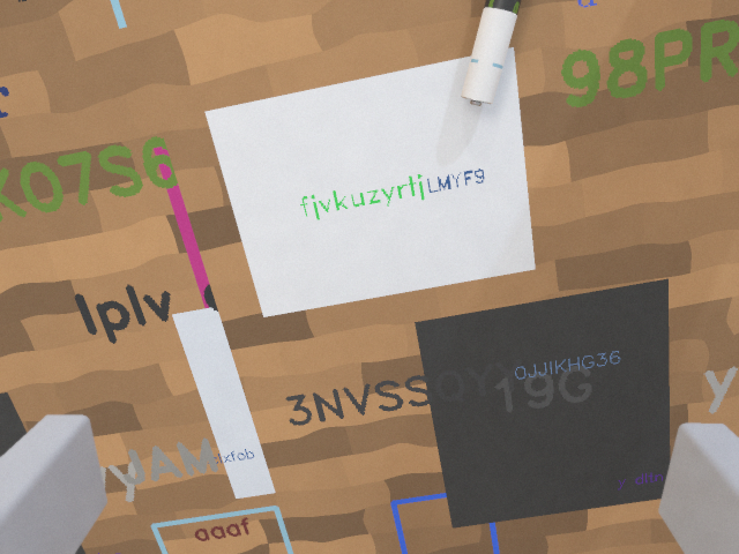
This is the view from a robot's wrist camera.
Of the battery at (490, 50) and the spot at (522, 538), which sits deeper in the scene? spot at (522, 538)
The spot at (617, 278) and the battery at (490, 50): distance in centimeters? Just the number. 9.6
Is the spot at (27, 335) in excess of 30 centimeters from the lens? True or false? false
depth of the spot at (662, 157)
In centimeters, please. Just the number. 18.6
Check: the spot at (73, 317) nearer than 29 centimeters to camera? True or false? true
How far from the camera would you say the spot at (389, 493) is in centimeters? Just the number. 23.6
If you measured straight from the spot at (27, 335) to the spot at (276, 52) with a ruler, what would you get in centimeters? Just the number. 14.6
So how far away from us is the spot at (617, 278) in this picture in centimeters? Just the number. 20.1
